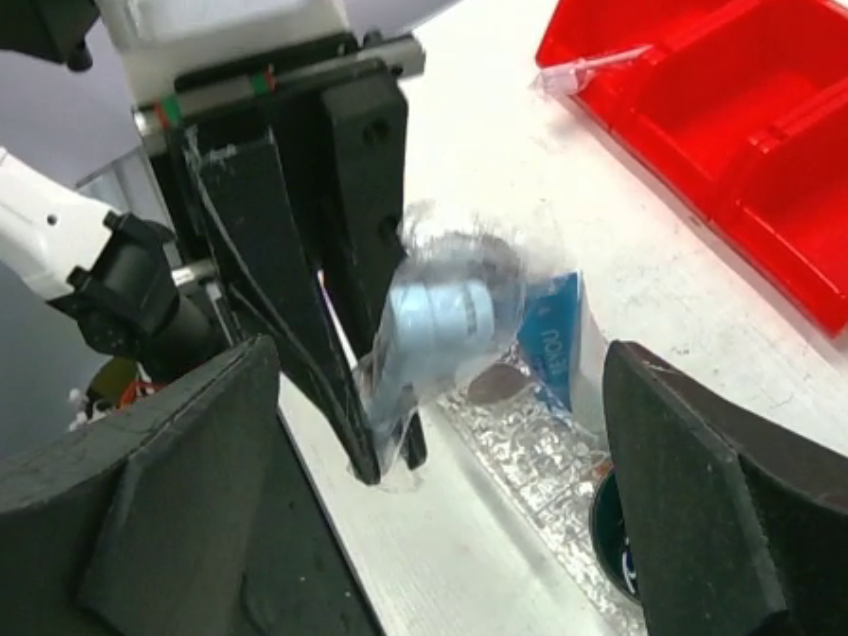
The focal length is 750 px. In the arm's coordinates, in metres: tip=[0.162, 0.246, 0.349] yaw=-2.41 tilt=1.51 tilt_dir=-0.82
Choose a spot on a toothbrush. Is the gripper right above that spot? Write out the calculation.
Toothbrush: pixel (453, 307)
Where the gripper would land: (443, 365)
Gap right in the picture ≈ 0.005 m
Gap up in the picture ≈ 0.008 m
Picture right, in the arm's axes = (cos(yaw), sin(yaw)) = (cos(-2.41), sin(-2.41)) = (-0.744, -0.668)
Picture up, in the arm's axes = (-sin(yaw), cos(yaw)) = (0.668, -0.744)
Move = gap right × picture right + gap up × picture up = 0.005 × (-0.744, -0.668) + 0.008 × (0.668, -0.744) = (0.002, -0.009) m
Goal = tip + move = (0.162, 0.246) + (0.002, -0.009) = (0.164, 0.237) m
Length of the move = √(0.002² + (-0.009)²) = 0.009 m
Lined up (within 0.02 m)? 0.009 < 0.02, so yes
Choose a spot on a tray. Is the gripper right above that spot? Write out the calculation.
Tray: pixel (561, 464)
Where the gripper would land: (443, 365)
Gap right in the picture ≈ -0.019 m, after correcting for the viewing angle (in raw pixels, the point is right of the landing spot)
Gap up in the picture ≈ 0.112 m, after correcting for the viewing angle (in raw pixels, the point is below the landing spot)
Picture right, in the arm's axes = (cos(yaw), sin(yaw)) = (cos(-2.41), sin(-2.41)) = (-0.744, -0.668)
Picture up, in the arm's axes = (-sin(yaw), cos(yaw)) = (0.668, -0.744)
Move = gap right × picture right + gap up × picture up = -0.019 × (-0.744, -0.668) + 0.112 × (0.668, -0.744) = (0.089, -0.071) m
Goal = tip + move = (0.162, 0.246) + (0.089, -0.071) = (0.251, 0.175) m
Length of the move = √(0.089² + (-0.071)²) = 0.114 m
Lined up (within 0.02 m)? 0.114 ≥ 0.02, so no
